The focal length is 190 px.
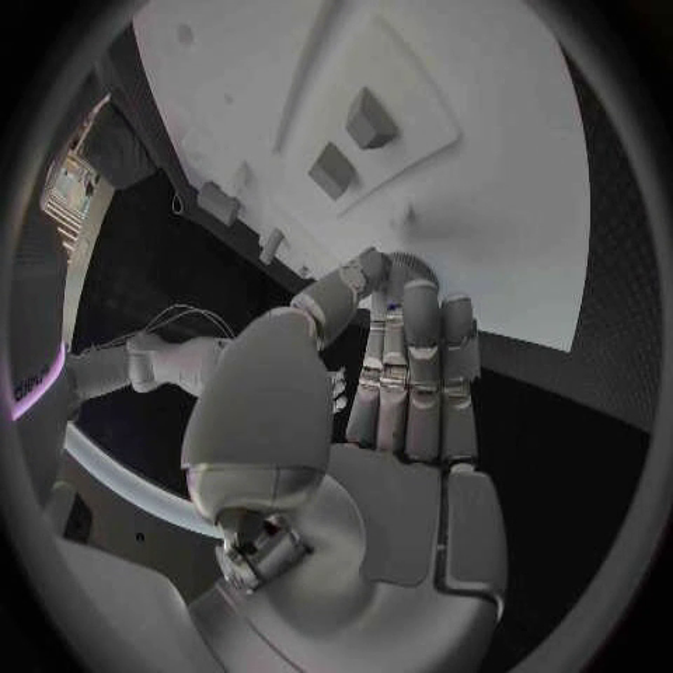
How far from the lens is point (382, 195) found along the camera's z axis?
0.114 metres

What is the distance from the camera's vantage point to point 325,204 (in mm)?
146

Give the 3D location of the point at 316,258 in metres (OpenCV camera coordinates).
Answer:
(-0.034, -0.090, 0.263)

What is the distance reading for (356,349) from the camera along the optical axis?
0.885 m

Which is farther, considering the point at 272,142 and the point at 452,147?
the point at 272,142

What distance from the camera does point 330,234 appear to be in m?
0.193

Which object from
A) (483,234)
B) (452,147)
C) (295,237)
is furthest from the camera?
(295,237)

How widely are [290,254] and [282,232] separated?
2.28 inches

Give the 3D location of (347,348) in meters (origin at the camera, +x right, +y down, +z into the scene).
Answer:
(0.034, 0.041, 0.944)

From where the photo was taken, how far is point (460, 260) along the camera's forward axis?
0.391 ft

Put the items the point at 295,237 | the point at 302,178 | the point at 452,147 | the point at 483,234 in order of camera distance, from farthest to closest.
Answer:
the point at 295,237 > the point at 302,178 > the point at 483,234 > the point at 452,147

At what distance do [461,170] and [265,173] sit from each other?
164mm

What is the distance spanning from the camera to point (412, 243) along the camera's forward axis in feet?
0.448

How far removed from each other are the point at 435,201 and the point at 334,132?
0.065m

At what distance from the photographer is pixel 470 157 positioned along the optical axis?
6.0 cm

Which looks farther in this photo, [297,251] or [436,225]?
[297,251]

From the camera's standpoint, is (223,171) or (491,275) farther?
(223,171)

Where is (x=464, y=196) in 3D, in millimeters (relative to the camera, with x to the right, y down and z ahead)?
(66, -60, 79)

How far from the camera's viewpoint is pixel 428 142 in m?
0.060

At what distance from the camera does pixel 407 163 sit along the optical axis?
7.6 cm

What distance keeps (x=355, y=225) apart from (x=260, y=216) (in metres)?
0.163

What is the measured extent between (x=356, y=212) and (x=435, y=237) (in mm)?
63

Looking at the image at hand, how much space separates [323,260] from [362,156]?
0.570 ft
